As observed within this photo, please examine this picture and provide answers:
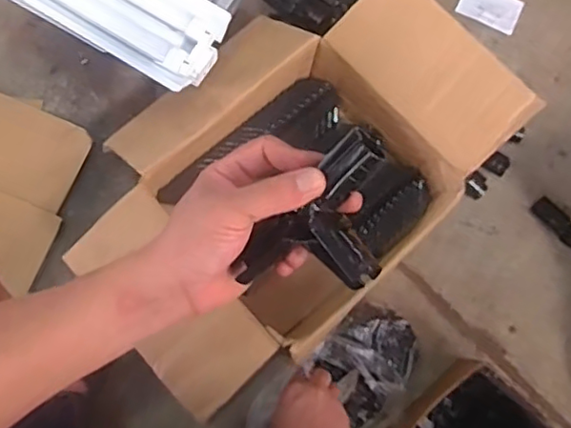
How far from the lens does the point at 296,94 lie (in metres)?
0.906

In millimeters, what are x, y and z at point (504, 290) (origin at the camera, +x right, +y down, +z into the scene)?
(304, 103, 903)

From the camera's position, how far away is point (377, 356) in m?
0.853

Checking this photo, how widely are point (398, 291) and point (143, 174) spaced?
39.0cm

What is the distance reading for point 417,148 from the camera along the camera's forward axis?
832 mm

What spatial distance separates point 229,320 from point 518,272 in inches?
16.80

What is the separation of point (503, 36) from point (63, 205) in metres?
0.731

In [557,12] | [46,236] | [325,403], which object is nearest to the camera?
[325,403]

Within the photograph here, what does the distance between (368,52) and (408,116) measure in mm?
100

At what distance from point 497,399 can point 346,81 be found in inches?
18.41

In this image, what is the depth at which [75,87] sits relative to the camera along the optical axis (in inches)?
36.26

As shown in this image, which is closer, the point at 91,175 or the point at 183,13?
the point at 183,13

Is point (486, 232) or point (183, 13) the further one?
point (486, 232)

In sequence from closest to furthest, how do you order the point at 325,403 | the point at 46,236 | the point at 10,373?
the point at 10,373 < the point at 325,403 < the point at 46,236

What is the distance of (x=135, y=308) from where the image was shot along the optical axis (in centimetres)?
41.9

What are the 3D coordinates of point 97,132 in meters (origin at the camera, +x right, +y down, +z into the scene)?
(-0.286, -0.124, 0.911)

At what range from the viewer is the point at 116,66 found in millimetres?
921

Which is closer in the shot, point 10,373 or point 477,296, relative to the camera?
point 10,373

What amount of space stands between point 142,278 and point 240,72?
0.461m

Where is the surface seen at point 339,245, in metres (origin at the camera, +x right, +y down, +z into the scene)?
(0.034, 0.019, 0.409)

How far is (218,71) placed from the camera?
824 mm

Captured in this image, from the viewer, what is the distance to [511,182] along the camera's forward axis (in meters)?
0.926

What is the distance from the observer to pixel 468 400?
0.868 meters
